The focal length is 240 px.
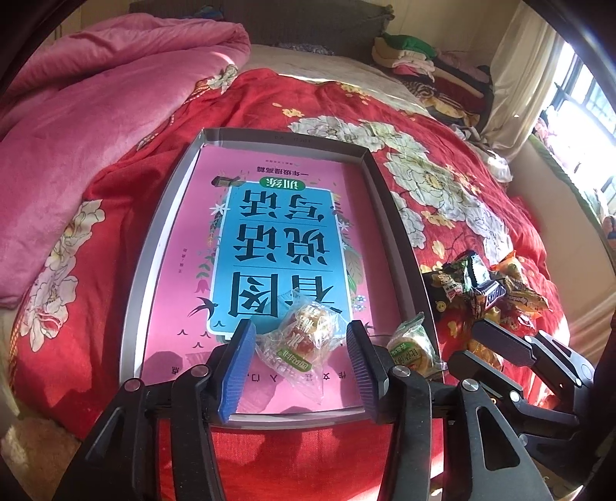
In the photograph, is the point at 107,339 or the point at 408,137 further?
the point at 408,137

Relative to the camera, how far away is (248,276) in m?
0.191

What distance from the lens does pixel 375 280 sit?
0.701ft

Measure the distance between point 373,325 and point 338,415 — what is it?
83mm

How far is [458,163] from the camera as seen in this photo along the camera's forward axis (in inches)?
17.10

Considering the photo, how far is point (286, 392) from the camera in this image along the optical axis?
0.488 feet

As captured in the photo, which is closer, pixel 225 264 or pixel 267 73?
pixel 225 264

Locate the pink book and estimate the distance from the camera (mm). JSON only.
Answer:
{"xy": [270, 216], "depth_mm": 227}

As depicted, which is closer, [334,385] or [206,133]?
[334,385]

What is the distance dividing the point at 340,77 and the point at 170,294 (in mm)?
945

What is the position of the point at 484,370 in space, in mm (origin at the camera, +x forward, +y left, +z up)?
(96, -103, -60)

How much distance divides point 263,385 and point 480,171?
65.6 centimetres

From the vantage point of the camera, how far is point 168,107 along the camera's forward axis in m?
0.291

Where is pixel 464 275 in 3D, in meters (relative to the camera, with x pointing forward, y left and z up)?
(0.203, -0.165, -0.012)

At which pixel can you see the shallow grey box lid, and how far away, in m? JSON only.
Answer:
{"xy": [162, 216], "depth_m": 0.179}

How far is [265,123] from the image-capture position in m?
0.323

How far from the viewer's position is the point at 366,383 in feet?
0.265

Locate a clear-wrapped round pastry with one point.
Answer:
(304,328)

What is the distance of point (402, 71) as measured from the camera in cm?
108.5

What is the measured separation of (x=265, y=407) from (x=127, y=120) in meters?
0.382

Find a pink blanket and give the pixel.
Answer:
(96, 96)
